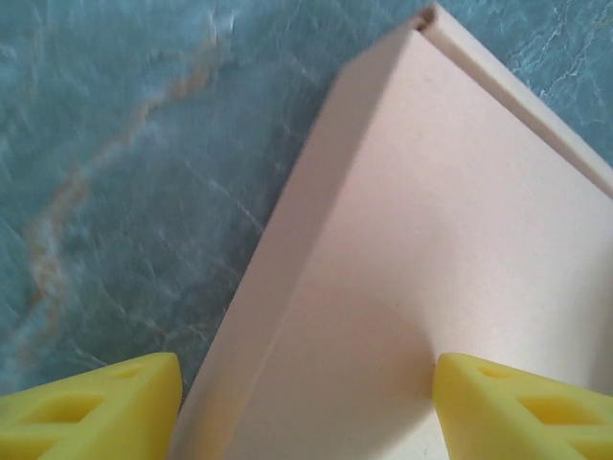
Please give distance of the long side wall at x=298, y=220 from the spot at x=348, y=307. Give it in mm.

~24 millimetres

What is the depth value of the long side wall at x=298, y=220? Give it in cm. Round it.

~9 centimetres

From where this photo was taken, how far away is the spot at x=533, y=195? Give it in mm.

~101 millimetres

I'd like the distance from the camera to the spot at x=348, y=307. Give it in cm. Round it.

~8 centimetres

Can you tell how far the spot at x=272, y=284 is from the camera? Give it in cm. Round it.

~9 centimetres

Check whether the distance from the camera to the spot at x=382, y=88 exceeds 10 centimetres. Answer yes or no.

no

